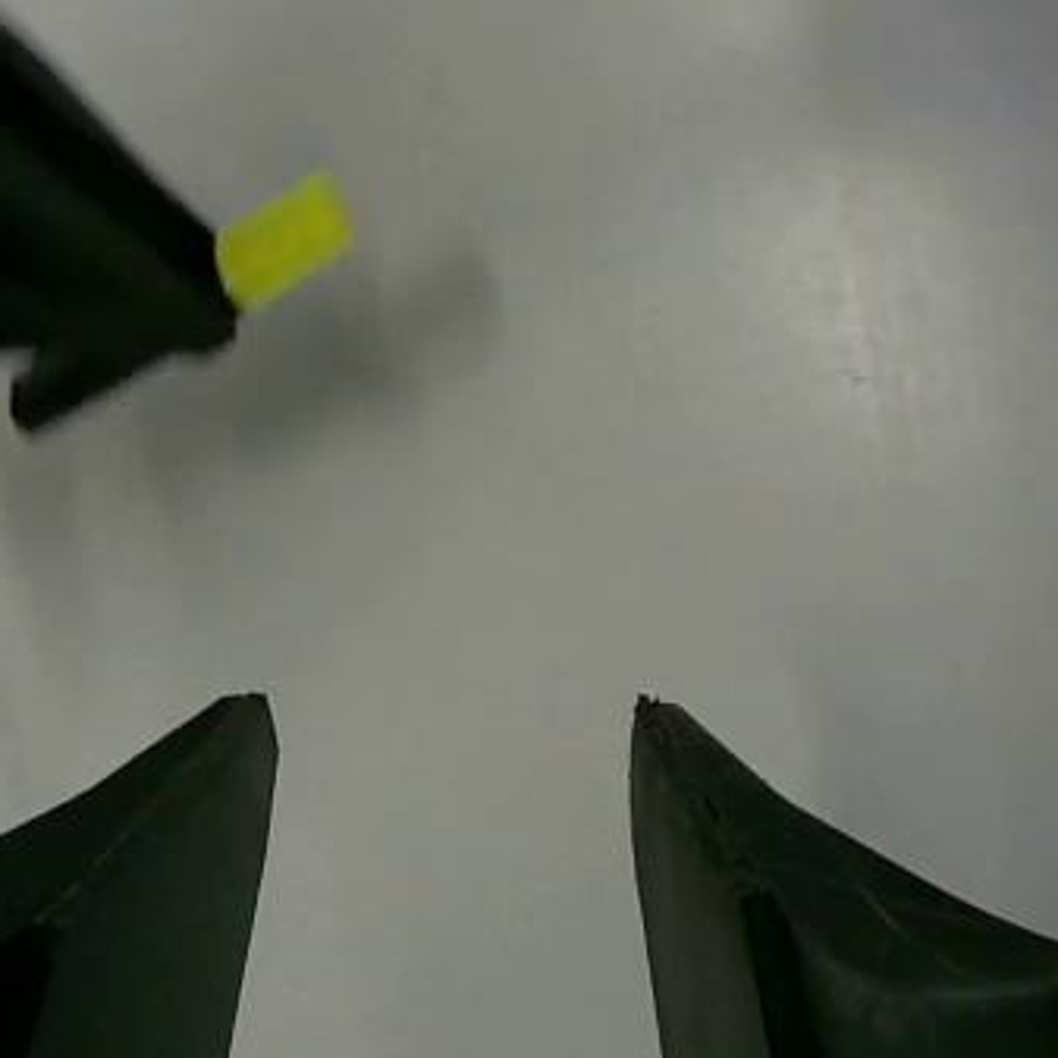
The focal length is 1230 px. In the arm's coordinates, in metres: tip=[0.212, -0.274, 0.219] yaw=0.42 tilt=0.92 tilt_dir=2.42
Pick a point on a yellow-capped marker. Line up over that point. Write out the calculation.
Yellow-capped marker: at (299, 233)
Where the gripper would land: (838, 601)
Error right in the image ≈ -0.112 m
Error up in the image ≈ 0.095 m
Image right, in the arm's axes = (cos(yaw), sin(yaw)) = (cos(0.42), sin(0.42)) = (0.913, 0.408)
Image up, in the arm's axes = (-sin(yaw), cos(yaw)) = (-0.408, 0.913)
Move = error right * image right + error up * image up = -0.112 * (0.913, 0.408) + 0.095 * (-0.408, 0.913) = (-0.141, 0.041) m
New position = tip + move = (0.212, -0.274) + (-0.141, 0.041) = (0.071, -0.233) m
Length of the move = sqrt((-0.141)^2 + 0.041^2) = 0.147 m
Lined up before moving (within 0.02 m)? 0.147 >= 0.02, so no
